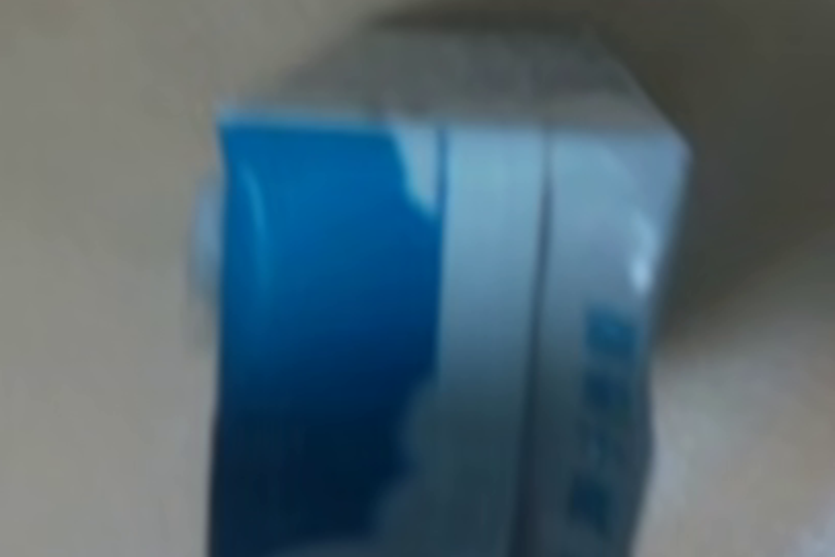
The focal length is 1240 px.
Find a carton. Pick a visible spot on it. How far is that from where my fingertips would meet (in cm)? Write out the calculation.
Where the fingertips would meet: pixel (356, 474), depth ≈ 12.4 cm
Carton: pixel (434, 368), depth ≈ 11.0 cm
Ahead = object depth - fingertip depth = 11.0 - 12.4 = -1.4 cm
Right of the fingertips ≈ 0.7 cm
Down from the fingertips ≈ -1.3 cm
Total distance = sqrt(ahead^2 + right^2 + down^2) = sqrt((-1.4)^2 + 0.7^2 + (-1.3)^2) = 2.0 cm
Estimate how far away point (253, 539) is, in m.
0.116
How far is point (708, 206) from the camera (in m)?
0.209
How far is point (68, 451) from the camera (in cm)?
22.7
